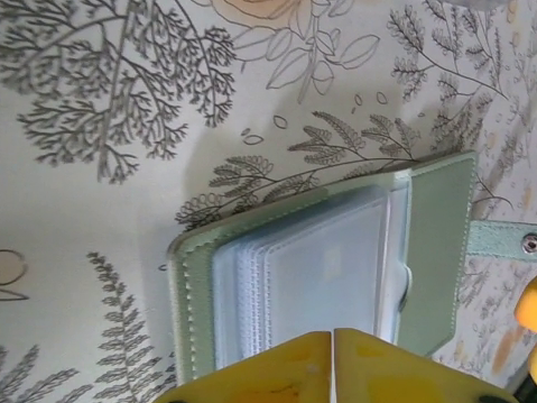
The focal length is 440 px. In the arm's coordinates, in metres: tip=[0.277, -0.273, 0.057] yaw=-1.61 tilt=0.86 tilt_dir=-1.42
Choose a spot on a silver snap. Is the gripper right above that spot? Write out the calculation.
Silver snap: pixel (531, 244)
Going straight down, the gripper lands at: (243, 301)
Gap right in the picture ≈ 0.171 m
Gap up in the picture ≈ -0.038 m (as if seen from straight overhead; perspective puts the point's pixel above the landing spot)
Picture right, in the arm's axes = (cos(yaw), sin(yaw)) = (cos(-1.61), sin(-1.61)) = (-0.039, -0.999)
Picture up, in the arm's axes = (-sin(yaw), cos(yaw)) = (0.999, -0.039)
Move = gap right × picture right + gap up × picture up = 0.171 × (-0.039, -0.999) + (-0.038) × (0.999, -0.039) = (-0.045, -0.169) m
Goal = tip + move = (0.277, -0.273) + (-0.045, -0.169) = (0.232, -0.442) m
Length of the move = √((-0.045)² + (-0.169)²) = 0.175 m
Lined up (within 0.02 m)? 0.175 ≥ 0.02, so no
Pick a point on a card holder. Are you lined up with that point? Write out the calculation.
Card holder: pixel (432, 235)
Going straight down, the gripper lands at: (243, 301)
Gap right in the picture ≈ 0.106 m
Gap up in the picture ≈ -0.018 m (as if seen from straight overhead; perspective puts the point's pixel above the landing spot)
Picture right, in the arm's axes = (cos(yaw), sin(yaw)) = (cos(-1.61), sin(-1.61)) = (-0.039, -0.999)
Picture up, in the arm's axes = (-sin(yaw), cos(yaw)) = (0.999, -0.039)
Move = gap right × picture right + gap up × picture up = 0.106 × (-0.039, -0.999) + (-0.018) × (0.999, -0.039) = (-0.022, -0.105) m
Goal = tip + move = (0.277, -0.273) + (-0.022, -0.105) = (0.255, -0.378) m
Length of the move = √((-0.022)² + (-0.105)²) = 0.107 m
Lined up (within 0.02 m)? 0.107 ≥ 0.02, so no
